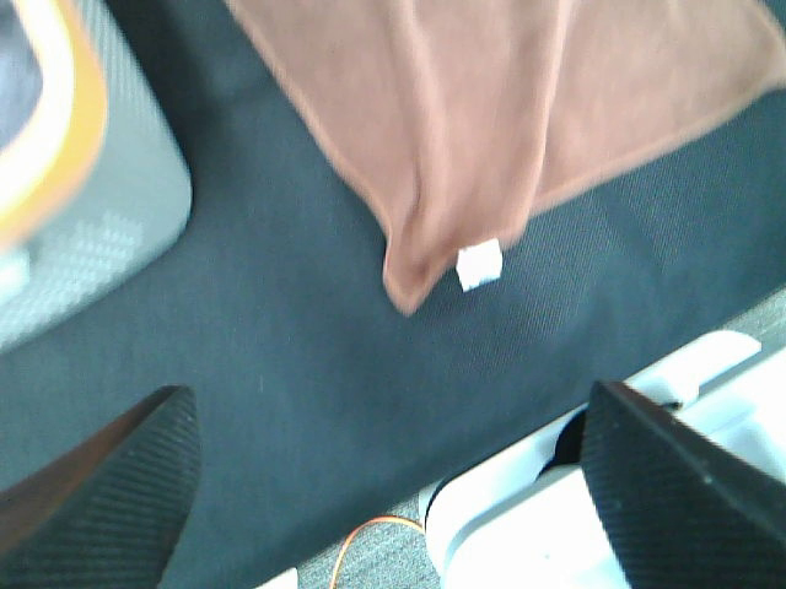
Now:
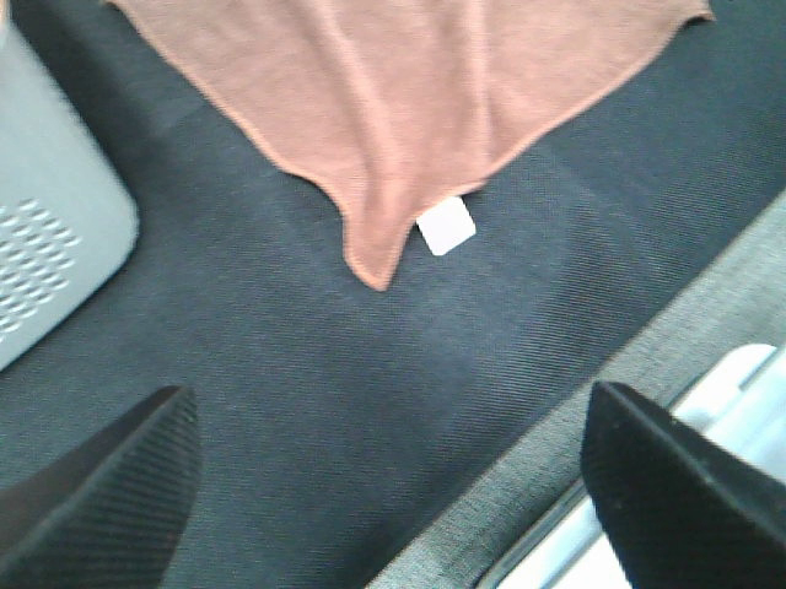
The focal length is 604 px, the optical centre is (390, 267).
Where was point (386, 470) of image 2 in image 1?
[382, 468]
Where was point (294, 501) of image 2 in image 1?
[302, 478]
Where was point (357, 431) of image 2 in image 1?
[364, 431]
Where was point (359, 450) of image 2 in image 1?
[362, 447]
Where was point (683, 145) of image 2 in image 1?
[719, 221]
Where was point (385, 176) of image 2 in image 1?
[432, 198]
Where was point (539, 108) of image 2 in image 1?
[595, 152]
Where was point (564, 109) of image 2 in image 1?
[618, 158]
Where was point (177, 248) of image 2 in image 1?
[228, 229]
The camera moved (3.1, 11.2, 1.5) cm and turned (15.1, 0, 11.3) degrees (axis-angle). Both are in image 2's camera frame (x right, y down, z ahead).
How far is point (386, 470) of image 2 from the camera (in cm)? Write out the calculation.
Same point in image 1: (382, 468)
Lens distortion: small
Without the rotation = (382, 468) rotated by (-15.1, 0, -11.3) degrees = (443, 663)
Parallax in y = 663 - 470 = 193 px
Pixels from centre = 663 - 267 = 396 px
Depth = (focal length * move down - pixels from centre * move ahead) / parallax = (604 * 11.2 - 396 * 1.5) / 193 = (6764.8 - 594) / 193 = 6170.8 / 193 = 32.0 cm
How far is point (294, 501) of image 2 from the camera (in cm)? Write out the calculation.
Same point in image 1: (302, 478)
Lens distortion: small
Without the rotation = (302, 478) rotated by (-15.1, 0, -11.3) degrees = (356, 695)
Parallax in y = 695 - 501 = 194 px
Pixels from centre = 695 - 267 = 428 px
Depth = (focal length * move down - pixels from centre * move ahead) / parallax = (604 * 11.2 - 428 * 1.5) / 194 = (6764.8 - 642) / 194 = 6122.8 / 194 = 31.6 cm
